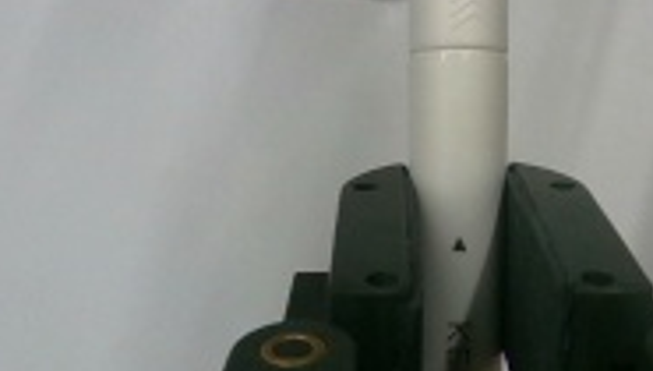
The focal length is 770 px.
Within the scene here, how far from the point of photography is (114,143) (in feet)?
0.71

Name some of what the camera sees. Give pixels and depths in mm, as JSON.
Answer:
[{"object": "white pen", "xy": [453, 196], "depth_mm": 91}]

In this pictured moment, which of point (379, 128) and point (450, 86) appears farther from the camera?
point (379, 128)

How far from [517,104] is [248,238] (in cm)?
7.6

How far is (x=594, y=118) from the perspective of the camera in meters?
0.18

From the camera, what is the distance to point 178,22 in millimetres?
223

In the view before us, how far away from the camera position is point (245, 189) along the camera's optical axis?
0.20 m

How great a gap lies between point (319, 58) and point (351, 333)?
0.461 feet

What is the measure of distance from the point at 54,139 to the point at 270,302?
79 mm

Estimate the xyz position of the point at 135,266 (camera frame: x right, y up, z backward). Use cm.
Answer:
(-4.9, -2.2, -20.5)

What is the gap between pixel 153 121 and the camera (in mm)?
216

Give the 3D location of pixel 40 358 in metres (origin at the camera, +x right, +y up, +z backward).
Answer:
(-0.074, -0.046, -0.205)

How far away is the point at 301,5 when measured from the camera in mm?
214

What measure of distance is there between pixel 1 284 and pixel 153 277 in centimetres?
4.4

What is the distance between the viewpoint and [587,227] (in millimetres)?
86

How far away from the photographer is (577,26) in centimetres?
19.3

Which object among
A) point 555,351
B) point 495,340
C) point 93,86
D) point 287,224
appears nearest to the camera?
point 555,351

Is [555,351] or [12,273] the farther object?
[12,273]
